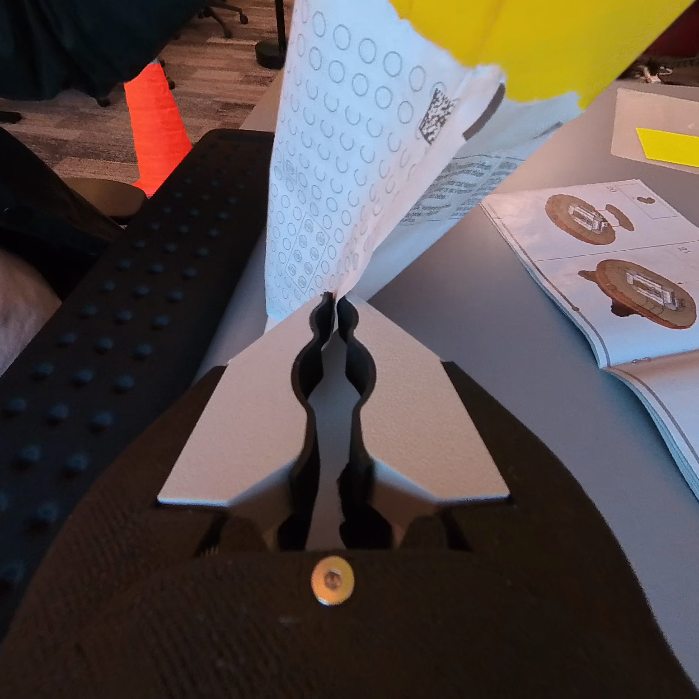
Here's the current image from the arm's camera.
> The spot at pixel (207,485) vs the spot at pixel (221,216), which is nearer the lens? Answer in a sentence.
Comparing the spot at pixel (207,485) and the spot at pixel (221,216), the smaller distance from the camera belongs to the spot at pixel (207,485).
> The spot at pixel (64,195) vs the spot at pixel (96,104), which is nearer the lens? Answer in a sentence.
Comparing the spot at pixel (64,195) and the spot at pixel (96,104), the smaller distance from the camera belongs to the spot at pixel (64,195).
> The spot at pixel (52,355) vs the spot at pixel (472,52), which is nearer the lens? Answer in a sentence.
Comparing the spot at pixel (52,355) and the spot at pixel (472,52), the smaller distance from the camera belongs to the spot at pixel (472,52).
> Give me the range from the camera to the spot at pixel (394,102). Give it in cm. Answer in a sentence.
The distance between the camera and the spot at pixel (394,102) comes out to 8.9 centimetres.
